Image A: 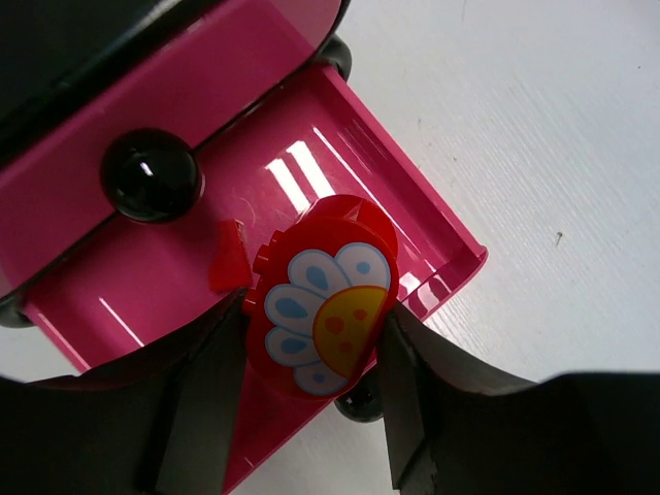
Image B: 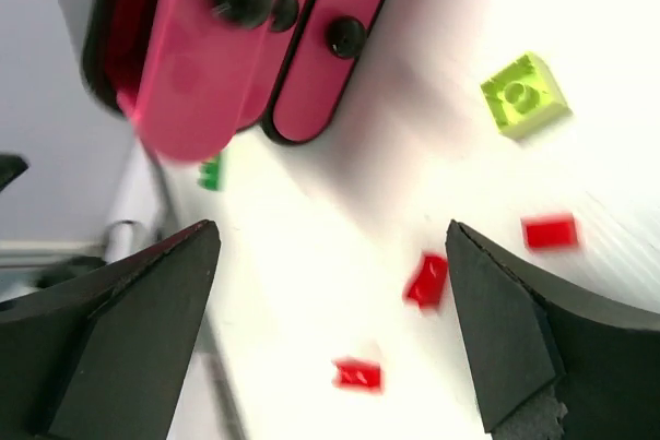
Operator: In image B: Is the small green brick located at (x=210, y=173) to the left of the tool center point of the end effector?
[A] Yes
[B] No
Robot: A
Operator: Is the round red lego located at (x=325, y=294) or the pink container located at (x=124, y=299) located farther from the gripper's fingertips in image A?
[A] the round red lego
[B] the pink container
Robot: B
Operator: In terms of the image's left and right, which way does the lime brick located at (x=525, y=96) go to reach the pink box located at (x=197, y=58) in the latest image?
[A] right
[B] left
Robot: B
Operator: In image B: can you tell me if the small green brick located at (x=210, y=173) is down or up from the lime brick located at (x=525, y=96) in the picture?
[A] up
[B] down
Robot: B
